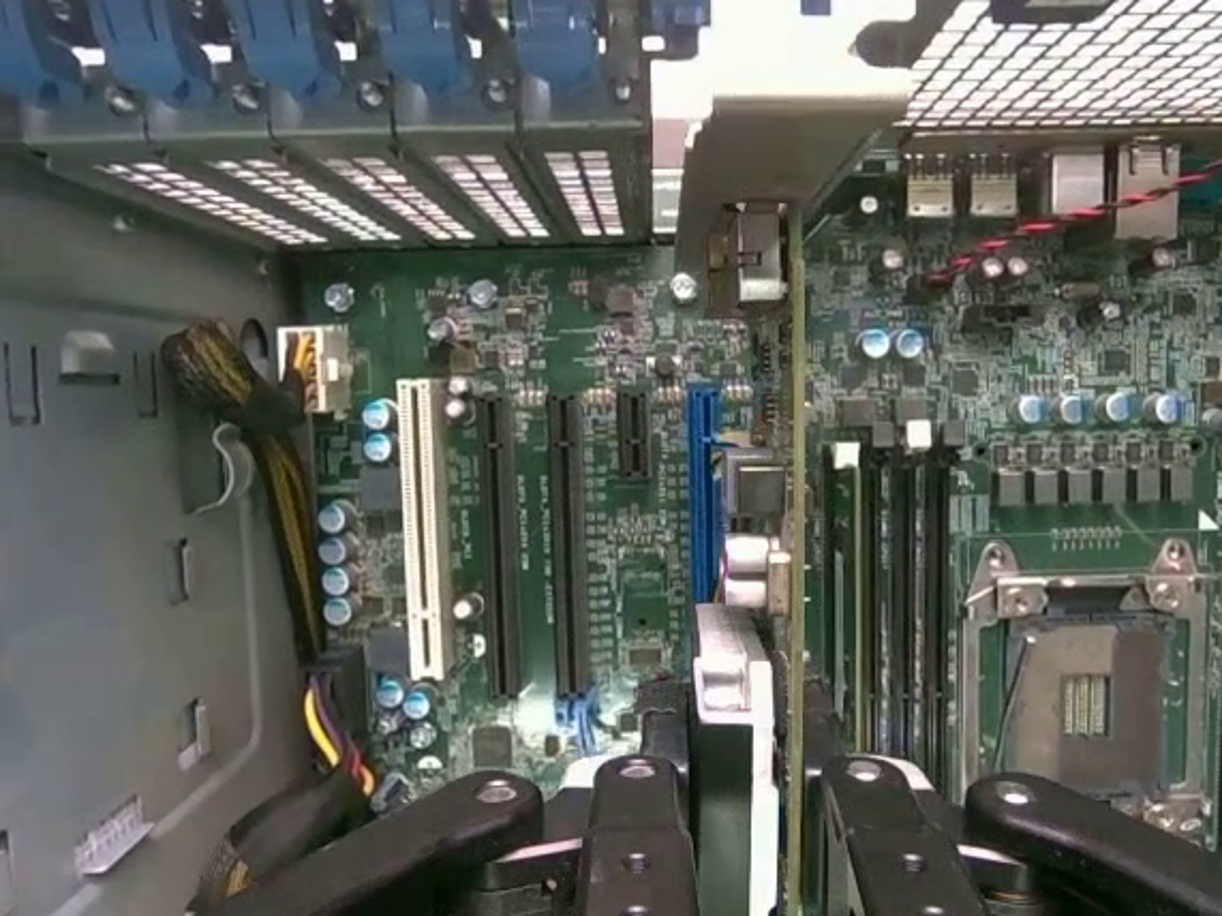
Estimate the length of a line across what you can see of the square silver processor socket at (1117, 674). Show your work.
Real span ≈ 7.6 cm
Opposite edges: (961, 674), (1203, 674)
Span in pixels = 1203 − 961 = 242 px
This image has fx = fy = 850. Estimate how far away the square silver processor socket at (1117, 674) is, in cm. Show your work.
Distance = focal length × real span / span in pixels = 850 × 7.6 / 242 = 26.7 cm
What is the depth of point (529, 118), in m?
0.138
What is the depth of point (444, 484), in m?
0.245
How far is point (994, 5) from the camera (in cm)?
12.1
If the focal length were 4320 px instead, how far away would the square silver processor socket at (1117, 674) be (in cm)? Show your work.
Distance = focal length × real span / span in pixels = 4320 × 7.6 / 242 = 135.7 cm
